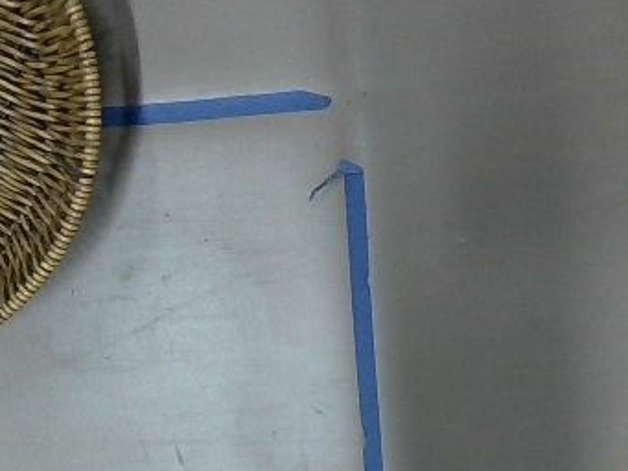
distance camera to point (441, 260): 42.4 centimetres.
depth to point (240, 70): 41.9 centimetres.
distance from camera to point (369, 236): 42.4 centimetres.
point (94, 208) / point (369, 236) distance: 13.7 centimetres.
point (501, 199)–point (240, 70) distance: 14.1 centimetres.
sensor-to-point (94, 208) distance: 43.0 centimetres.
